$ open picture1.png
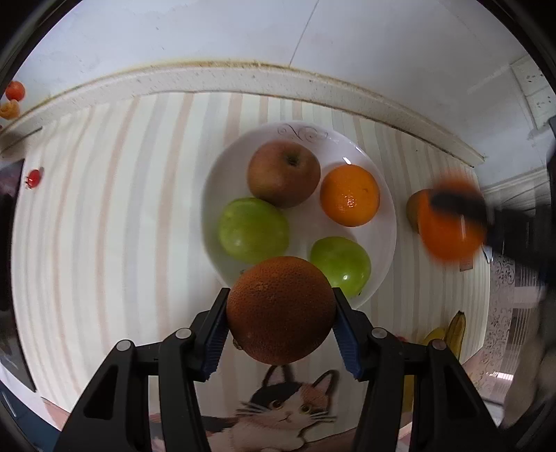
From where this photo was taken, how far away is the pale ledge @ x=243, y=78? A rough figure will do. 21 centimeters
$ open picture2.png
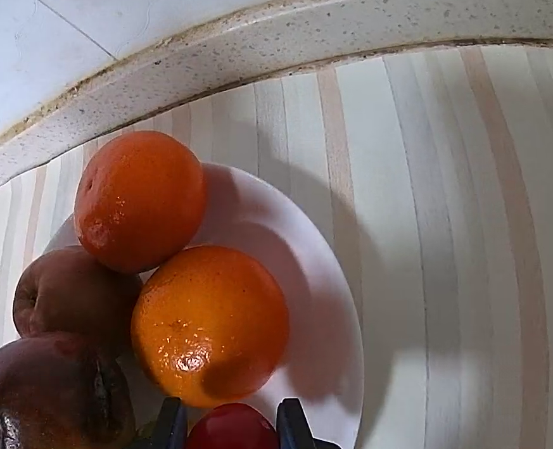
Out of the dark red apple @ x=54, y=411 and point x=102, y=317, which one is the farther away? point x=102, y=317
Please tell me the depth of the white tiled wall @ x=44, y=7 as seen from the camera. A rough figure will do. 17 centimeters
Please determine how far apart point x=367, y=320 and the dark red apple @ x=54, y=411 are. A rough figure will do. 13 centimeters
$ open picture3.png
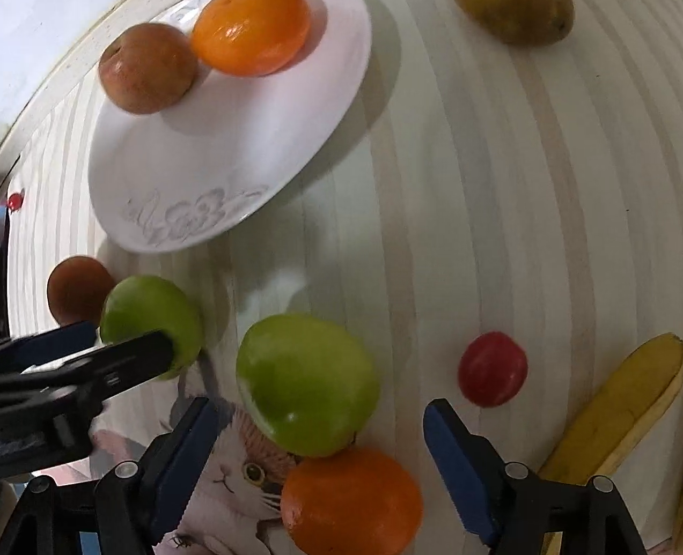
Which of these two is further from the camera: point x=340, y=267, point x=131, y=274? point x=131, y=274
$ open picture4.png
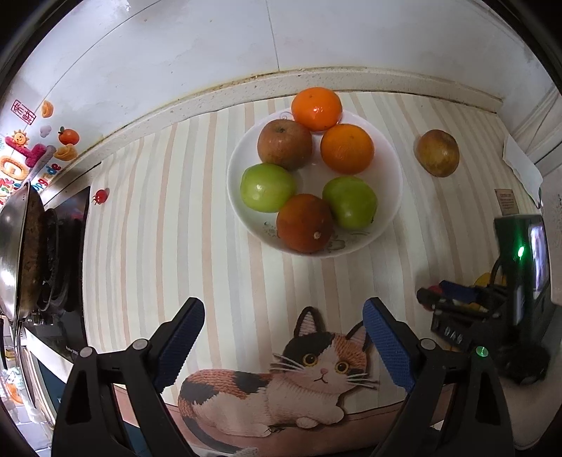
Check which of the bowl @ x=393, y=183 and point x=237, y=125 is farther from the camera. point x=237, y=125
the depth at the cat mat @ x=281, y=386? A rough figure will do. 21 centimeters
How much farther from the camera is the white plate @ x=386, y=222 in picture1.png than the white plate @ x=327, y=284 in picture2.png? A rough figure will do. 8 centimeters
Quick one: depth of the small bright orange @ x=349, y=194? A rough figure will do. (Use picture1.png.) 19 centimeters
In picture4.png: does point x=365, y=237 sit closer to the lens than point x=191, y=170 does yes
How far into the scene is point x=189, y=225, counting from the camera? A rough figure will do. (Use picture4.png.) 27 centimeters
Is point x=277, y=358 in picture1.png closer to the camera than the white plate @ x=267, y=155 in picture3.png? yes
